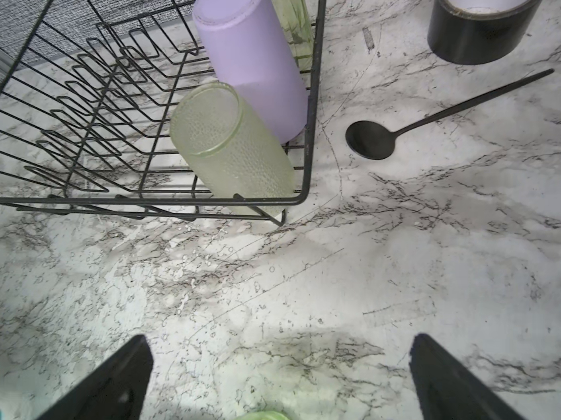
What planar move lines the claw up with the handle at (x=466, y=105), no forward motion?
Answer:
Right: 0.186 meters, up: 0.049 meters.
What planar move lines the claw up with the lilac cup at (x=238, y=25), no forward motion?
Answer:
Left: 0.032 meters, up: 0.108 meters.
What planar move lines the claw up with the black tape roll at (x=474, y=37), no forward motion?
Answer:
Right: 0.192 meters, up: 0.107 meters.
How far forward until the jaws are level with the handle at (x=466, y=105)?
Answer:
0.221 meters.
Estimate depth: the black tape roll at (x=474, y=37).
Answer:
0.267 meters.
